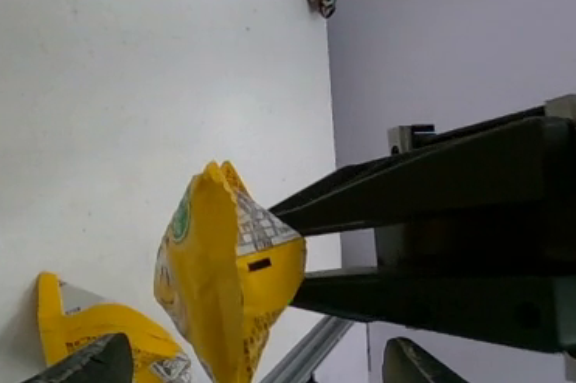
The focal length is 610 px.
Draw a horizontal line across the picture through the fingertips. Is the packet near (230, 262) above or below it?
above

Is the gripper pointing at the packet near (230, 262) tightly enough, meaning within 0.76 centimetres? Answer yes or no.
no

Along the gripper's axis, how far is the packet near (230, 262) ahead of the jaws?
1.3 centimetres

